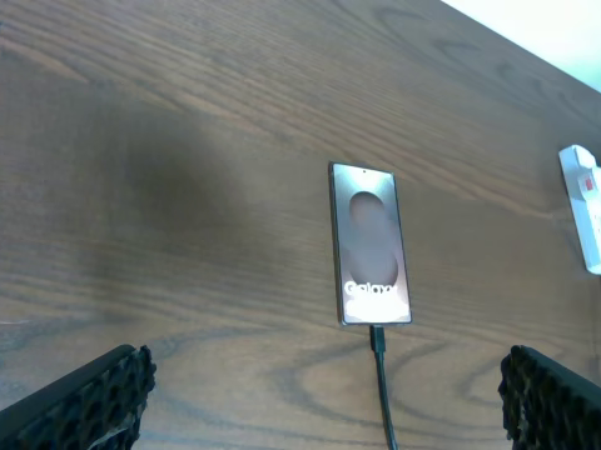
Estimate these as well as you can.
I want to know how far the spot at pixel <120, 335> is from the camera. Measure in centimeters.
Roughly 28.5 centimeters from the viewpoint.

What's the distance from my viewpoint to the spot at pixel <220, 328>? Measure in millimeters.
About 315 millimeters from the camera.

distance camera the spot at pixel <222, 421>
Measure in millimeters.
The spot at pixel <222, 421> sits about 294 millimeters away.

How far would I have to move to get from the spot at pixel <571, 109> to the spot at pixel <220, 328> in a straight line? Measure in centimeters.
They're about 73.5 centimeters apart.

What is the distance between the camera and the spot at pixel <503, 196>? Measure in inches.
I'd estimate 20.7 inches.

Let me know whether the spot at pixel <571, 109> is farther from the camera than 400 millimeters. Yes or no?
Yes

